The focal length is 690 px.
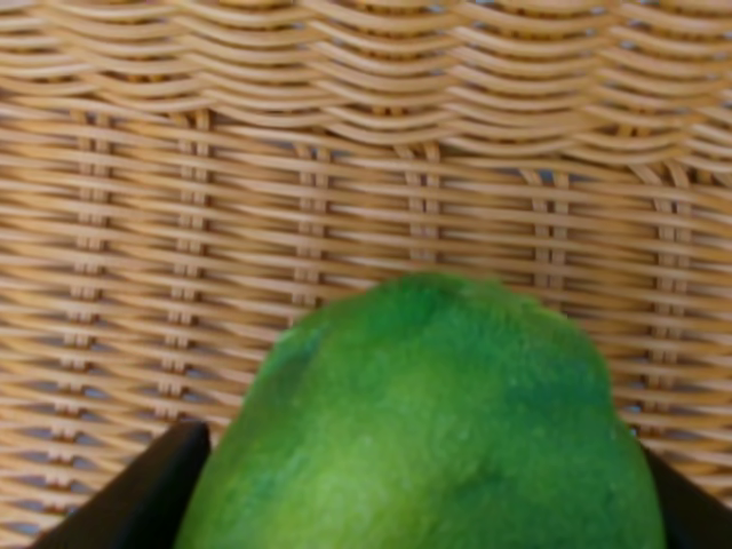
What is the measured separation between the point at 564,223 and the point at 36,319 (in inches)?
4.45

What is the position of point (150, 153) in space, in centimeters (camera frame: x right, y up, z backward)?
(-4.4, 2.6, -14.3)

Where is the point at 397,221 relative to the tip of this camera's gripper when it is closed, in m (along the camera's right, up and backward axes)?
(0.002, 0.043, -0.022)

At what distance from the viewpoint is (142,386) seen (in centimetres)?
15.0

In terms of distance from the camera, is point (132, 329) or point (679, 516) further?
point (132, 329)

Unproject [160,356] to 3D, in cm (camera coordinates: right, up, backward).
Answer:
(-4.4, -1.6, -14.9)

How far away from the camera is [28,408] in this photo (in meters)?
0.152

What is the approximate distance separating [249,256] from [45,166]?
0.046 meters

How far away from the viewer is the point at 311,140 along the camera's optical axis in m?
0.140

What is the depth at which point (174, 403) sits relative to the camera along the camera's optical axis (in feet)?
0.492

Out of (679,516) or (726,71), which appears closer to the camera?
(679,516)

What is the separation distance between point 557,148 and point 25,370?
12.1cm

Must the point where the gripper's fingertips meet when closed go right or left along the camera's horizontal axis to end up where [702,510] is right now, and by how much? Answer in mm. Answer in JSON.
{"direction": "right", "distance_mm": 42}

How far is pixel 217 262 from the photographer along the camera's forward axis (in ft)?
0.476

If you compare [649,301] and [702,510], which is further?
[649,301]

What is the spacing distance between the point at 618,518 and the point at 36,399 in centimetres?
12.3

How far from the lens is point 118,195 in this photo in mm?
145

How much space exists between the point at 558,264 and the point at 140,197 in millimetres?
88

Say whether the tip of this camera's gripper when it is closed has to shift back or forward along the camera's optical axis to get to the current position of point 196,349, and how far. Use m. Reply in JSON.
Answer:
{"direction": "forward", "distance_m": 0.029}

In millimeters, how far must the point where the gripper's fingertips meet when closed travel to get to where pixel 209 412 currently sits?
48

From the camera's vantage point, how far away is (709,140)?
137mm

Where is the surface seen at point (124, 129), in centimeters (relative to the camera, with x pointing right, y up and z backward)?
(-4.9, 3.1, -14.3)

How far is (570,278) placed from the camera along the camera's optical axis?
0.143 metres

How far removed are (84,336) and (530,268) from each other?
9.6 centimetres

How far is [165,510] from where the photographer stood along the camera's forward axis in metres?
0.099
